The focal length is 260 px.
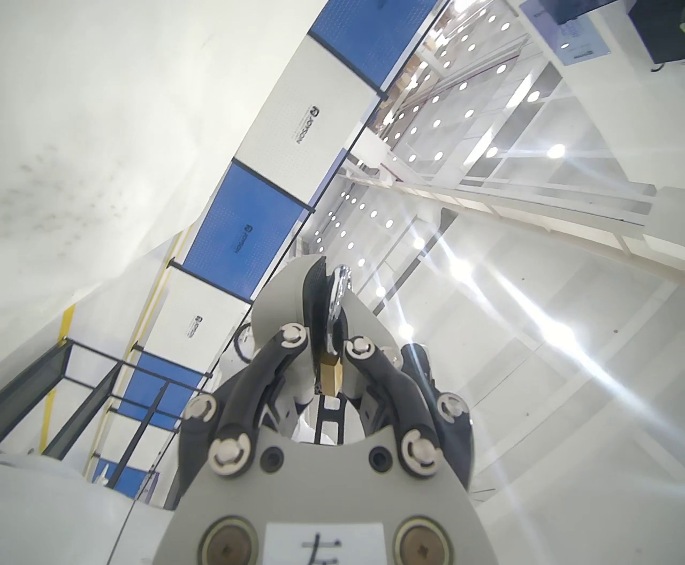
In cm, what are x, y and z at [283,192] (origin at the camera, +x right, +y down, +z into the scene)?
(-57.5, -103.0, 292.3)

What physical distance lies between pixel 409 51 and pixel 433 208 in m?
7.218

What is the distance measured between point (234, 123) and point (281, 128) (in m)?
2.638

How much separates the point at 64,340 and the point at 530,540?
8.914 metres

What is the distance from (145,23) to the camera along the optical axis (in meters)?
0.137

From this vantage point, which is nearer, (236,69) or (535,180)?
(236,69)

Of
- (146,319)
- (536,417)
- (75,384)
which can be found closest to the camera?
(75,384)

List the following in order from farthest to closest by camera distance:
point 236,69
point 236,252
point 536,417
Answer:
point 536,417
point 236,252
point 236,69

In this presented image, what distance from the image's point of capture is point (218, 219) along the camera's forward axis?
2965 mm

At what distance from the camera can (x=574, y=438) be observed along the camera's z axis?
16.312 feet

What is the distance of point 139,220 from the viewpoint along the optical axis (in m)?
0.294

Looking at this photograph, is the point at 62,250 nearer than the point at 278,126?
Yes

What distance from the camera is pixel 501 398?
21.154 feet

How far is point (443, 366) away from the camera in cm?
770.3

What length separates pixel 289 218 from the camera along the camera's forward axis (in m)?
3.053

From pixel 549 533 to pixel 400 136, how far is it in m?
13.197

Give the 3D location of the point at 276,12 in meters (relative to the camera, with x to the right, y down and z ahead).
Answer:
(-0.071, -0.333, 0.293)

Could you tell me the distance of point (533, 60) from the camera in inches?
283.40

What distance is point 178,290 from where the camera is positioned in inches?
129.91

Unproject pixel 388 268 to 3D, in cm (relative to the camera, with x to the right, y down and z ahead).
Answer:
(209.3, -55.3, 981.4)

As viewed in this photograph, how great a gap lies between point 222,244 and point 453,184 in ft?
26.627

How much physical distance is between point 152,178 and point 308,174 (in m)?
2.825

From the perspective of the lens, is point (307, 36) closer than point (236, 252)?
Yes
